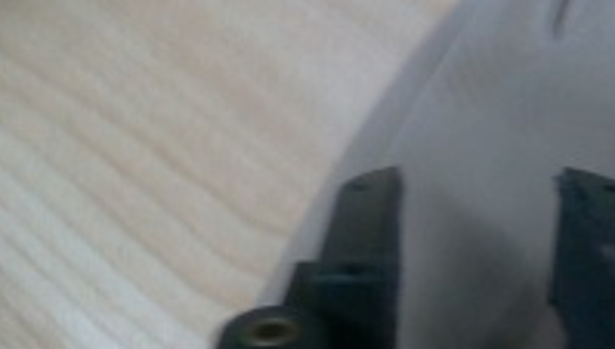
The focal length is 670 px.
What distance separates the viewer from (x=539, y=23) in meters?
0.16

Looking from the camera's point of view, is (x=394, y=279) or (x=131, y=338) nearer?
(x=394, y=279)

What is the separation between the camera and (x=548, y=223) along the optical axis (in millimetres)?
124

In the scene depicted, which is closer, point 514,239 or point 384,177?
point 384,177

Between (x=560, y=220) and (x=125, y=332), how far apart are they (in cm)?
10.0

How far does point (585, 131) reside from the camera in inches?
5.29

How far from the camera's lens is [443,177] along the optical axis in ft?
0.46

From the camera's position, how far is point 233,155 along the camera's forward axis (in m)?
0.17

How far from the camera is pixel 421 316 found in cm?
12.1

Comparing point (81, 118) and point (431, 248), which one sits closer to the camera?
point (431, 248)

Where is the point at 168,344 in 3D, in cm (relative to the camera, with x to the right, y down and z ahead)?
(-2.9, 3.7, 14.9)

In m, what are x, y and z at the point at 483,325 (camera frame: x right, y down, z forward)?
(0.031, 0.027, 0.115)

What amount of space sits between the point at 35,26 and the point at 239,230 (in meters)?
0.10

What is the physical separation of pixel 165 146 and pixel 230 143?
1.7cm

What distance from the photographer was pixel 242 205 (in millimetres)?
160

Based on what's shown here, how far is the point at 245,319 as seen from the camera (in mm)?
75

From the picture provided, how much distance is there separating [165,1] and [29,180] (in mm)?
61
